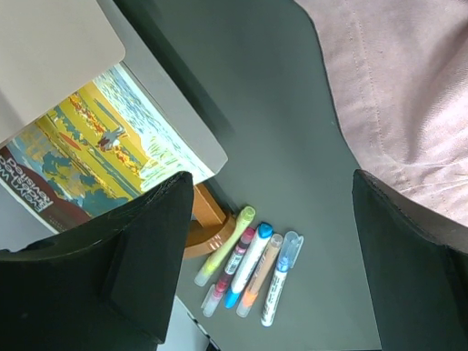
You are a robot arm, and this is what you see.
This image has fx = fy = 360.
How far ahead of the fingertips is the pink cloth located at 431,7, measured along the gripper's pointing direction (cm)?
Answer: About 7.2 cm, forward only.
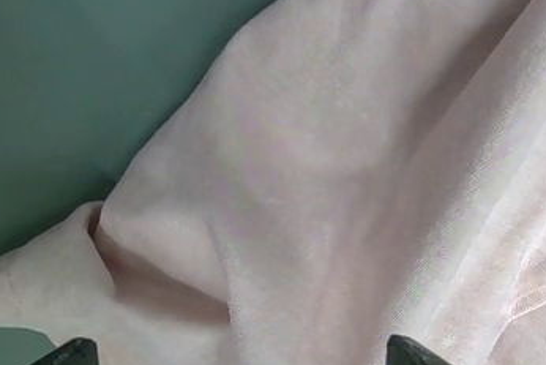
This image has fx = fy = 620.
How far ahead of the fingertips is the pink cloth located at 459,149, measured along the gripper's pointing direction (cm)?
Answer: About 5.6 cm, forward only.
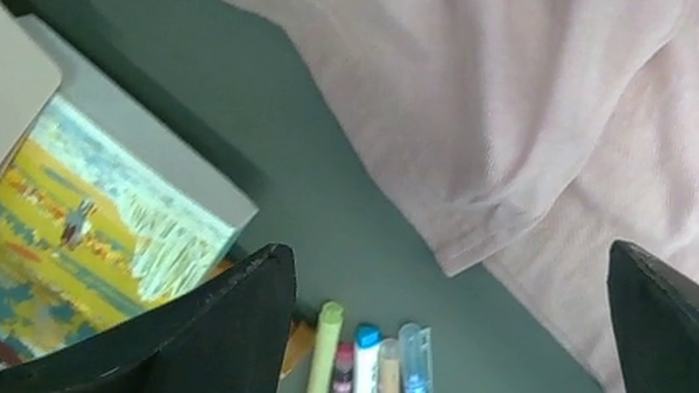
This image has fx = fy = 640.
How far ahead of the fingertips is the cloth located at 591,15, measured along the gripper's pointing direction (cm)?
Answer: About 11.1 cm, forward only.
